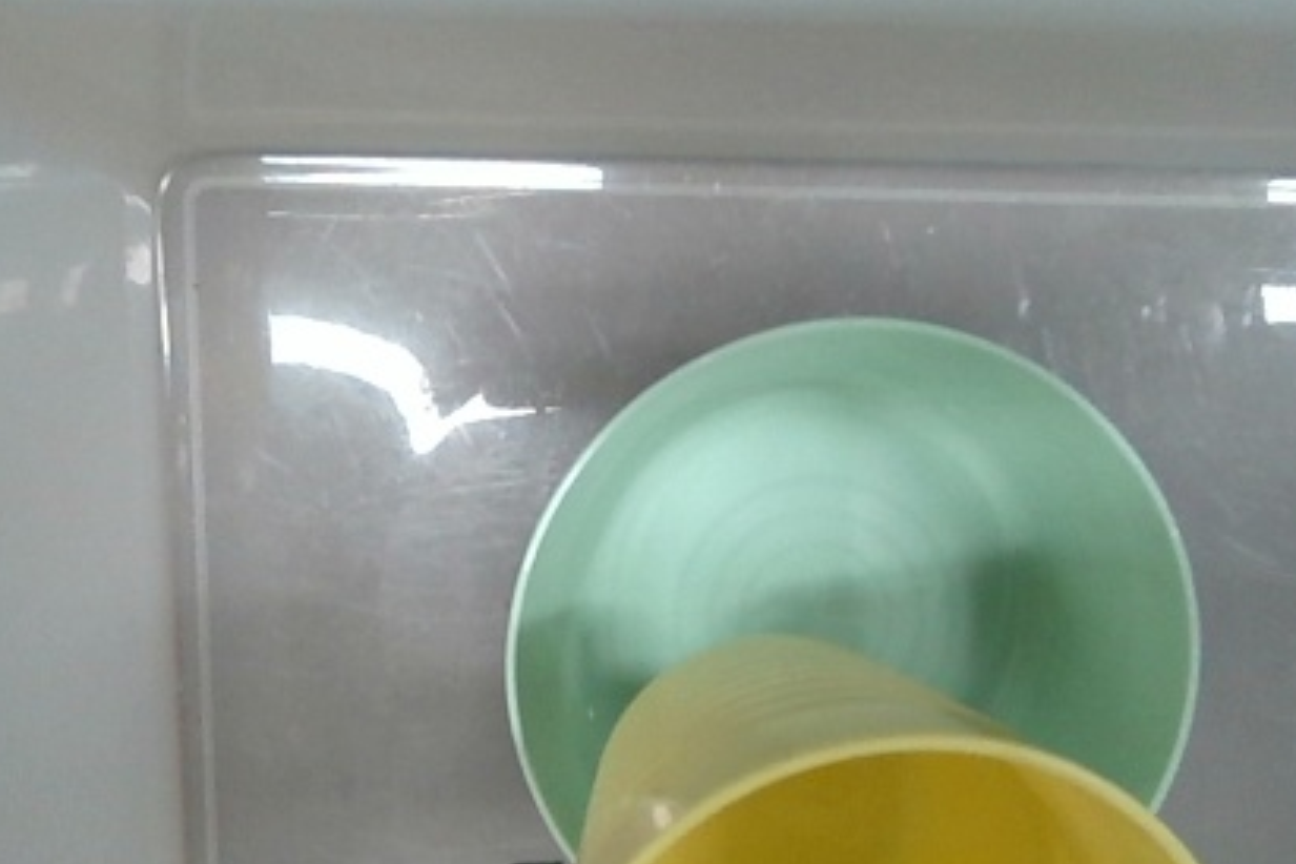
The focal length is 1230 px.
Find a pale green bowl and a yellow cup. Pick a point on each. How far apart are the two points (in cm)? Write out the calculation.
Pale green bowl: at (893, 493), depth ≈ 25.4 cm
Yellow cup: at (859, 859), depth ≈ 22.0 cm
Gap across the image ≈ 6.8 cm
Depth gap = 25.4 − 22.0 = 3.4 cm
Distance = √(gap across the image² + depth gap²) = √(6.8² + 3.4²) = 7.6 cm
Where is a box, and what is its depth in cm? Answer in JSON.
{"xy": [149, 588], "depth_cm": 24.7}
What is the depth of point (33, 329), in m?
0.201
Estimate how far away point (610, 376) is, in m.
0.251
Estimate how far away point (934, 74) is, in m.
0.181
